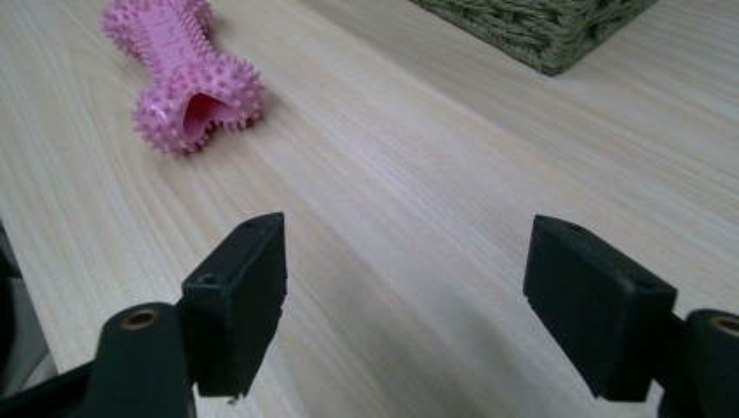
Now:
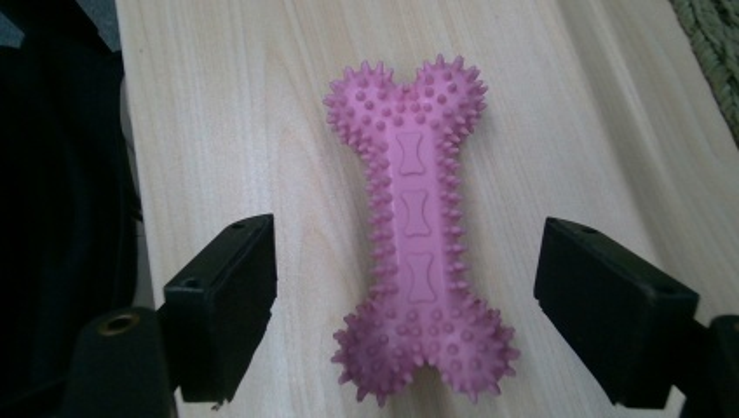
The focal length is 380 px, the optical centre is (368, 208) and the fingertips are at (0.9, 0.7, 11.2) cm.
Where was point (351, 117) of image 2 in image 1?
[116, 20]
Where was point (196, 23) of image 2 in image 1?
[12, 56]
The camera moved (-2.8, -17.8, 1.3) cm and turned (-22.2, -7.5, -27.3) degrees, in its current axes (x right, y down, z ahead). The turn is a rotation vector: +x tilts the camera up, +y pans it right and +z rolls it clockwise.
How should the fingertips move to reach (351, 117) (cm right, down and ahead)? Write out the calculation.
Match in image 1: (116, 20)
Lens distortion: small
With the camera's turn undone = (116, 20) rotated by (22.2, 7.5, 27.3) degrees = (284, -326)
Disparity in y = -326 − 117 = -443 px
Pixels from centre = -326 − 208 = -534 px
Depth = (focal length × move down − pixels from centre × move ahead) ÷ disparity = (380 × (-17.8) − (-534) × 1.3) ÷ (-443) = (-6764 − (-694.2)) ÷ (-443) = -6069.8 ÷ (-443) = 13.7 cm
Right of the camera = (x − centre x) × depth ÷ focal length = (351 − 368) × 13.7 ÷ 380 = -0.6 cm
Down from the camera = (y − centre y) × depth ÷ focal length = (117 − 208) × 13.7 ÷ 380 = -3.3 cm
From the fingertips = (right, down, depth) − fingertips = (-0.6, -3.3, 13.7) − (0.9, 0.7, 11.2) = (-1.5, -4.0, 2.5) cm
Is that point where the fingertips would close? no
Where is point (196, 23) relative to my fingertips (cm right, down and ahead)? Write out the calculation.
Match in image 1: (12, 56)
Lens distortion: small
With the camera's turn undone = (12, 56) rotated by (22.2, 7.5, 27.3) degrees = (154, -319)
Disparity in y = -319 − 23 = -342 px
Pixels from centre = -319 − 208 = -527 px
Depth = (focal length × move down − pixels from centre × move ahead) ÷ disparity = (380 × (-17.8) − (-527) × 1.3) ÷ (-342) = (-6764 − (-685.1)) ÷ (-342) = -6078.9 ÷ (-342) = 17.8 cm
Right of the camera ≈ -8.2 cm
Down from the camera ≈ -8.8 cm
From the fingertips = (right, down, depth) − fingertips = (-8.2, -8.8, 17.8) − (0.9, 0.7, 11.2) = (-9.1, -9.5, 6.6) cm
Is that point where the fingertips would close? no
